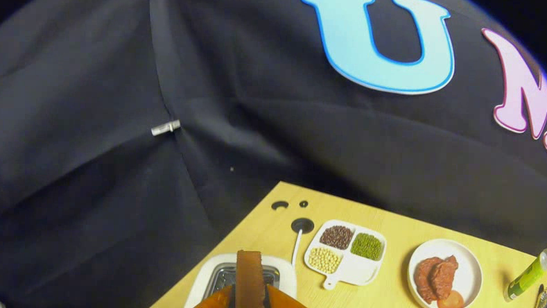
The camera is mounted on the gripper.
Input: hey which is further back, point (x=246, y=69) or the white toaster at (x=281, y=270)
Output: Between point (x=246, y=69) and the white toaster at (x=281, y=270), the object deeper in the scene is point (x=246, y=69).
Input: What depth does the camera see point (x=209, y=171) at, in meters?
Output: Point (x=209, y=171) lies at roughly 0.856 m from the camera.
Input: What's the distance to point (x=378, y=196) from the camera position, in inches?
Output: The estimated depth of point (x=378, y=196) from the camera is 22.7 in.
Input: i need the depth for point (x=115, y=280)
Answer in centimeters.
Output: From the lens, point (x=115, y=280) is about 53.5 cm away.
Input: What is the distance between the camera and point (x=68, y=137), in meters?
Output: In camera coordinates, point (x=68, y=137) has a depth of 0.434 m.
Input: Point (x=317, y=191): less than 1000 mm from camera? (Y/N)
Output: Y
